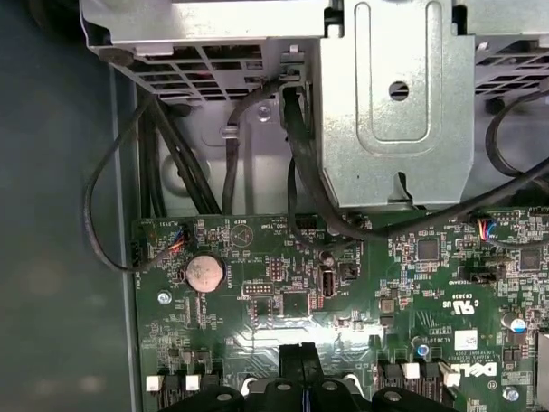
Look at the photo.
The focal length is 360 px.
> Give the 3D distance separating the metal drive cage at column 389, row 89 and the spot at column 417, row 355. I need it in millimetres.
That's roughly 152 millimetres.
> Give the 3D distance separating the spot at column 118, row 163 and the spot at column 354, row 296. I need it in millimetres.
That's roughly 145 millimetres.
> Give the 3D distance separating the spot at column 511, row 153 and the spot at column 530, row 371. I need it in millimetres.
That's roughly 127 millimetres.
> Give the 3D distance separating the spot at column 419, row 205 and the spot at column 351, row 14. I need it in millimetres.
That's roughly 63 millimetres.
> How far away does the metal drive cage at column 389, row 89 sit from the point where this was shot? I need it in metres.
That's 0.111 metres.
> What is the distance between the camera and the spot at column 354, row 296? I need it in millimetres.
It's about 199 millimetres away.
